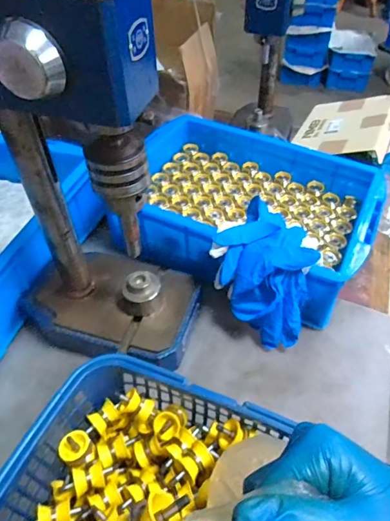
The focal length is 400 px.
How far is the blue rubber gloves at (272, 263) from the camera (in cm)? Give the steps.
Edge pixels: (214, 238), (301, 328)
Real size: about 14.9 cm
Size in the image = sqrt((301 - 214)^2 + (328 - 238)^2) = 125 px
Depth = focal length * real size / size in the image = 400 * 14.9 / 125 = 47.7 cm
